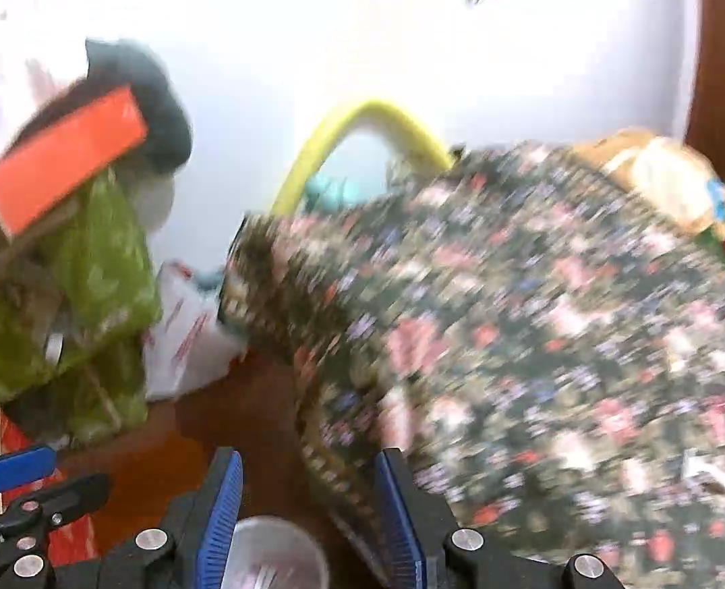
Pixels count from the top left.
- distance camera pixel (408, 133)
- 1.207 m
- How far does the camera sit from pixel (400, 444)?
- 0.347 m
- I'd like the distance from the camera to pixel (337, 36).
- 0.968 m
